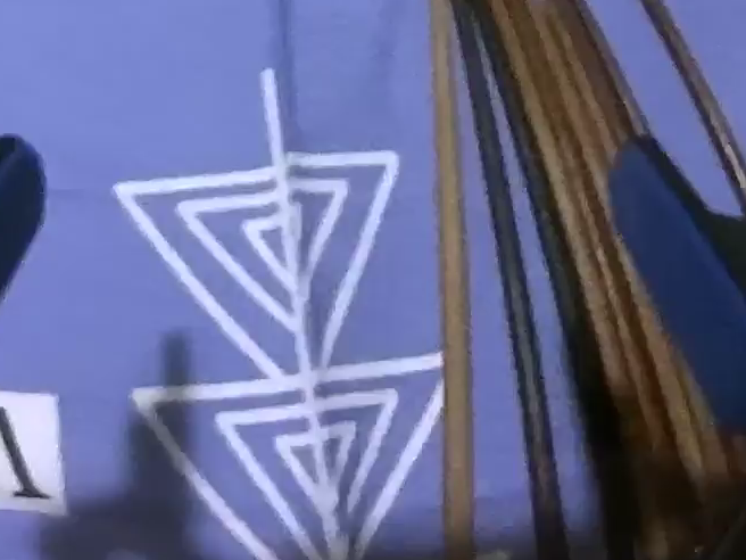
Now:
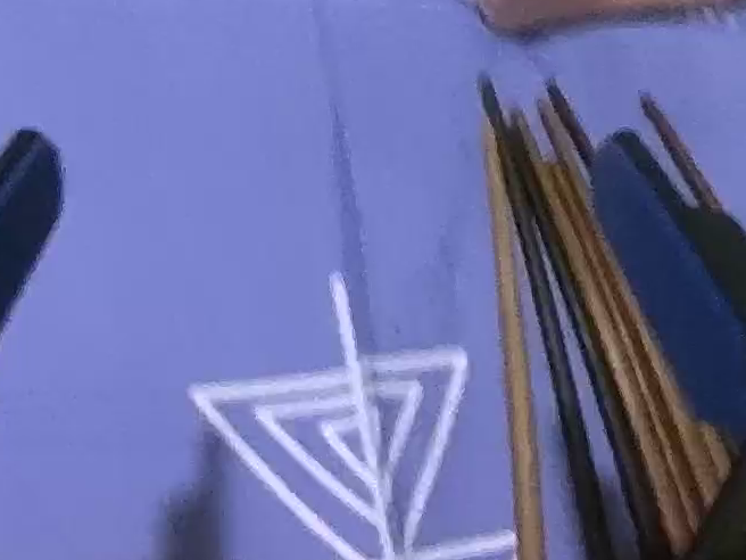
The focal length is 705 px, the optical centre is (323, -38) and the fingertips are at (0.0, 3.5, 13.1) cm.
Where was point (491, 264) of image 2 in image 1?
[427, 60]
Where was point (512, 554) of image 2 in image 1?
[437, 378]
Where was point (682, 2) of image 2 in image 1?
out of view
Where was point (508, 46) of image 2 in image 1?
out of view
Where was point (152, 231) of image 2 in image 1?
[88, 29]
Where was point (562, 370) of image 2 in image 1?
[497, 174]
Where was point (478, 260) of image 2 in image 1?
[414, 54]
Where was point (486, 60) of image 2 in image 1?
out of view
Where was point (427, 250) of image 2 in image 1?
[361, 47]
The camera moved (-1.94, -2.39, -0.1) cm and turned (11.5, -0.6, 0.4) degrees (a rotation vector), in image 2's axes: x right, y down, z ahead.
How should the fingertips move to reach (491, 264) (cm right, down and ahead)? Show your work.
Match in image 1: (427, 60)
Lens distortion: too large to triangulate
Estimated depth ~ 21.6 cm
Right of the camera ~ 5.6 cm
Down from the camera ~ 10.1 cm
From the fingertips = (right, down, depth) - fingertips = (5.6, 10.1, 21.6) - (0.0, 3.5, 13.1) = (5.6, 6.6, 8.5) cm
Is that point where the fingertips would close? no
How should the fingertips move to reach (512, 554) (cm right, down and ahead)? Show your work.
Match in image 1: (437, 378)
Lens distortion: too large to triangulate
Estimated depth ~ 13.7 cm
Right of the camera ~ 5.2 cm
Down from the camera ~ 16.3 cm
From the fingertips = (right, down, depth) - fingertips = (5.2, 16.3, 13.7) - (0.0, 3.5, 13.1) = (5.2, 12.8, 0.6) cm
Is that point where the fingertips would close? no
